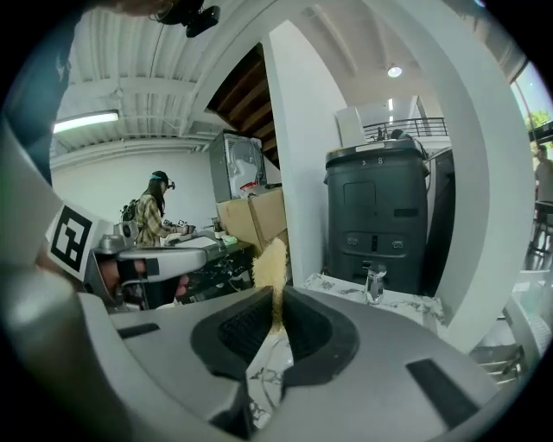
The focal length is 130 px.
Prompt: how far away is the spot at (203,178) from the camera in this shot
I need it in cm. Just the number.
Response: 283.1

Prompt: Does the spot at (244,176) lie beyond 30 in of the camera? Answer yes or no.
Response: Yes

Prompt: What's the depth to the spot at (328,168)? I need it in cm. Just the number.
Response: 69.0

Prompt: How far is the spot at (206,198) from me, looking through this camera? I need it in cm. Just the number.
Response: 292.6

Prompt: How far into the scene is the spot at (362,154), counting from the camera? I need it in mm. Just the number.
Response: 499

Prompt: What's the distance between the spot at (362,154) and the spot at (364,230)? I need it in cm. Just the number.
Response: 36.9

